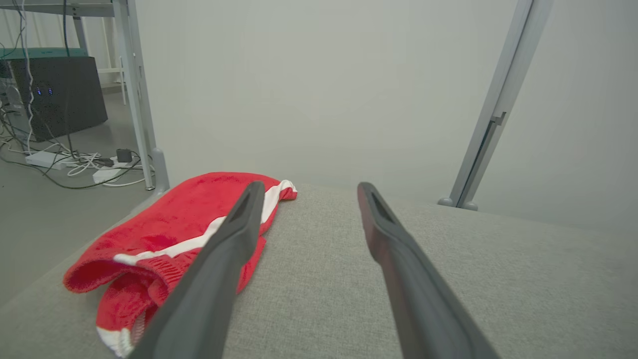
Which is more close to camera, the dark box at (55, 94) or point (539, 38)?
Going with point (539, 38).
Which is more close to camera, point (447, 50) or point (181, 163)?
Going with point (447, 50).
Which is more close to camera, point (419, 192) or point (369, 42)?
Going with point (369, 42).
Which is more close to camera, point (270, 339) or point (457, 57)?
Going with point (270, 339).
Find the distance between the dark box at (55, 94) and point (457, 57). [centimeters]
180.8 centimeters or so.
